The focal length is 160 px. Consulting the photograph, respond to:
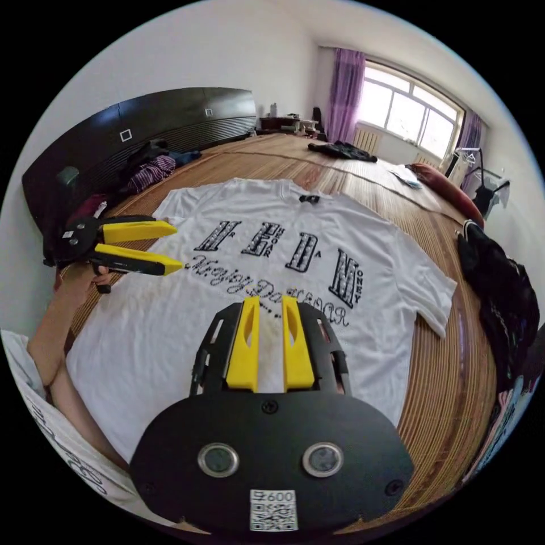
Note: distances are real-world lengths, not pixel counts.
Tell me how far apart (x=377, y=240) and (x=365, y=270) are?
5.68 inches

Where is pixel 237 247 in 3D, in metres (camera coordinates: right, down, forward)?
(-0.096, -0.086, 0.415)

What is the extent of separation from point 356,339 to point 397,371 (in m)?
0.122

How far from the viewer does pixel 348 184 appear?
2.251ft

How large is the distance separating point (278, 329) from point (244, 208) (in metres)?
0.426

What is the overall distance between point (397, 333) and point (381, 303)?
0.271ft

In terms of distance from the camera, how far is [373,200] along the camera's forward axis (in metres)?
0.612

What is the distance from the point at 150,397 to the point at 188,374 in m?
0.106

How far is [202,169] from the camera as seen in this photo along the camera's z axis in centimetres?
80.5

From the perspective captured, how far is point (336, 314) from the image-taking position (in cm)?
32.4

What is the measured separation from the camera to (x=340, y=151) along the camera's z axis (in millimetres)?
1035

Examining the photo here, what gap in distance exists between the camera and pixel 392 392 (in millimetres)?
217

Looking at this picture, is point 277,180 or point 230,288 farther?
point 277,180

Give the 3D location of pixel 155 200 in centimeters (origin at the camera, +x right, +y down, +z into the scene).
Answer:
(-57.7, -38.7, 60.5)

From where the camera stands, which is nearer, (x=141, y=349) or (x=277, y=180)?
(x=141, y=349)

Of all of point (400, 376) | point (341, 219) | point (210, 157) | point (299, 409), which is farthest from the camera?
point (210, 157)

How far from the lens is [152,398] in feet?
0.664

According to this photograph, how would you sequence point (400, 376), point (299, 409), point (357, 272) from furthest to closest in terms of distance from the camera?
point (357, 272) > point (400, 376) > point (299, 409)

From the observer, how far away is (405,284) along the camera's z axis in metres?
0.351

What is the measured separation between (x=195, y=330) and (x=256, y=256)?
0.737ft

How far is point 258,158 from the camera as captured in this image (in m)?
0.894

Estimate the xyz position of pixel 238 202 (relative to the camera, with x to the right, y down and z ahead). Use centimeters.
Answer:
(-12.9, -28.5, 54.6)
